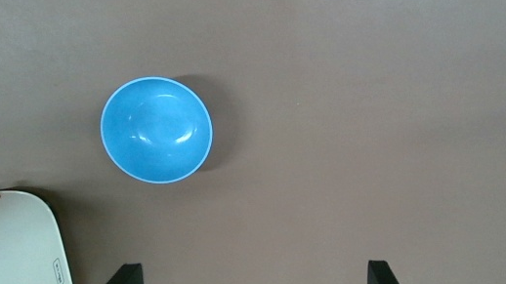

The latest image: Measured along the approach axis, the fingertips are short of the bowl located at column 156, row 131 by 0.34 m.
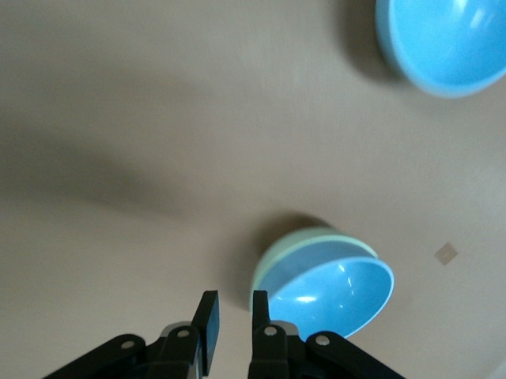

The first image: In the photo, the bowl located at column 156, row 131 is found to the left of the gripper.
